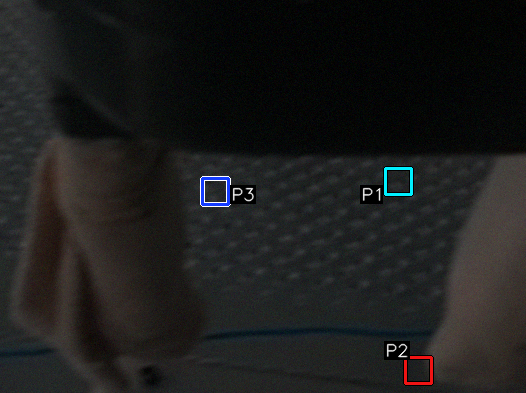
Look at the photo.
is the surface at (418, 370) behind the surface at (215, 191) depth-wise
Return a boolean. False
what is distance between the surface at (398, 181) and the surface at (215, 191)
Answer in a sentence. The Euclidean distance from the surface at (398, 181) to the surface at (215, 191) measures 4 inches.
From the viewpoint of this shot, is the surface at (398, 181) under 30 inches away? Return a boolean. True
